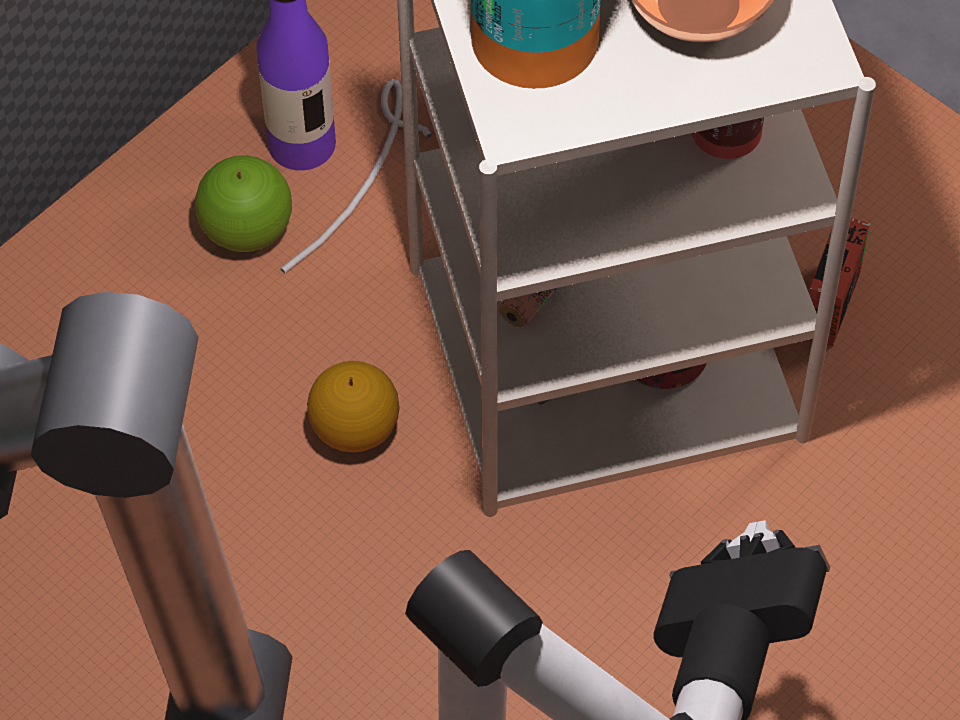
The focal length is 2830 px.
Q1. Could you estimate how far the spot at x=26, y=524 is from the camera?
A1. 229 cm

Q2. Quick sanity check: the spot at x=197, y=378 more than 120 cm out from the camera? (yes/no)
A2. yes

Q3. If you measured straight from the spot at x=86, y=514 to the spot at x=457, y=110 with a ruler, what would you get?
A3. 47 cm

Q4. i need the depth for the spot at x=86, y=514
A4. 230 cm

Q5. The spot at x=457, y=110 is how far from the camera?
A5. 211 cm

